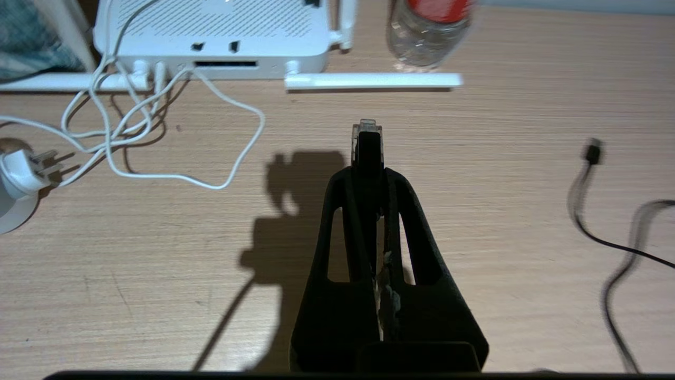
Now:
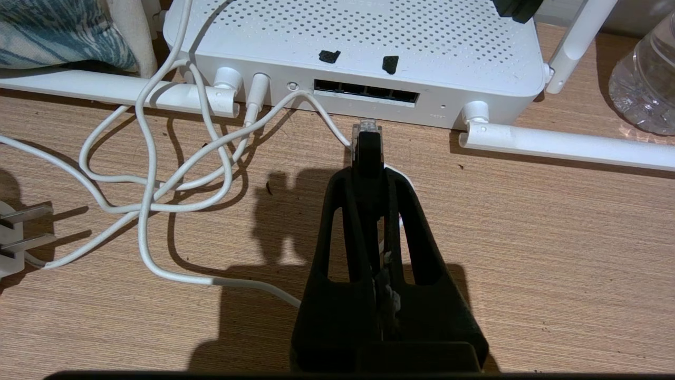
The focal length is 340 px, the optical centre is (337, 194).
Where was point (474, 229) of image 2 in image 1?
[301, 135]
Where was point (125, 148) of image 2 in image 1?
[88, 116]
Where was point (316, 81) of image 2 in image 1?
[195, 62]
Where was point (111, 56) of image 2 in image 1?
[65, 63]
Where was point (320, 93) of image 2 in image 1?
[200, 68]
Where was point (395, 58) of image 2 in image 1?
[237, 42]
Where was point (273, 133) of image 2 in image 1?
[177, 96]
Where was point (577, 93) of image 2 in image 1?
[371, 45]
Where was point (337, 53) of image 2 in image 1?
[202, 43]
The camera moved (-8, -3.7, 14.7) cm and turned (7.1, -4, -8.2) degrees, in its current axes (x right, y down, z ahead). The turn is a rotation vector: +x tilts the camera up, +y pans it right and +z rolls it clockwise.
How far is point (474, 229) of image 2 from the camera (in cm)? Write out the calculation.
In image 1: (301, 135)
Lens distortion: small
Corrected for the turn = (301, 135) rotated by (-7.1, 4, 8.2) degrees = (331, 175)
Parallax in x = 331 - 474 = -143 px
Pixels from centre = 331 - 337 = -6 px
Depth = (focal length * move right - pixels from centre * move ahead) / parallax = (340 * (-8) - (-6) * 14.7) / (-143) = (-2720 - (-88.2)) / (-143) = -2631.8 / (-143) = 18.4 cm
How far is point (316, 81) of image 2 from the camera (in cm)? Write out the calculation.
In image 1: (195, 62)
Lens distortion: small
Corrected for the turn = (195, 62) rotated by (-7.1, 4, 8.2) degrees = (243, 95)
Parallax in x = 243 - 316 = -73 px
Pixels from centre = 243 - 337 = -94 px
Depth = (focal length * move right - pixels from centre * move ahead) / parallax = (340 * (-8) - (-94) * 14.7) / (-73) = (-2720 - (-1381.8)) / (-73) = -1338.2 / (-73) = 18.3 cm
